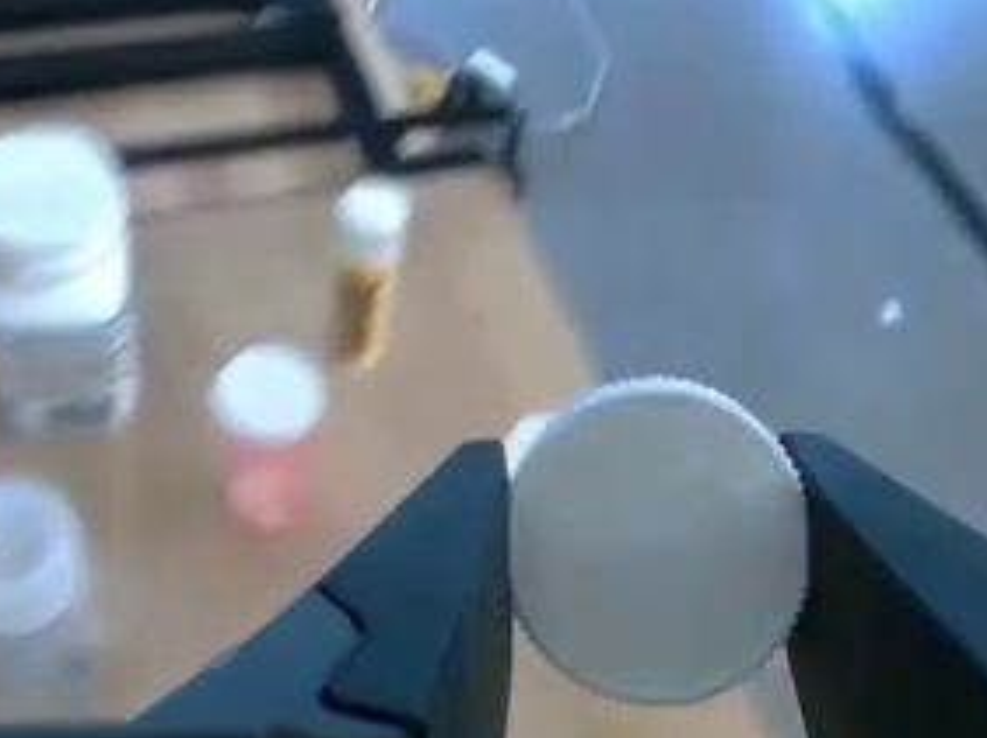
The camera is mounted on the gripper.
<question>What distance separates the small white-capped bottle near [40, 190] from the camera? Roughly is fine.</question>
<answer>275 mm</answer>
<question>What's the depth of the white cap near [264, 396] in this frame? Roughly is fine.</question>
<answer>281 mm</answer>
<question>Do you know how wide the white cap near [264, 396] is? Roughly is fine.</question>
<answer>28 mm</answer>
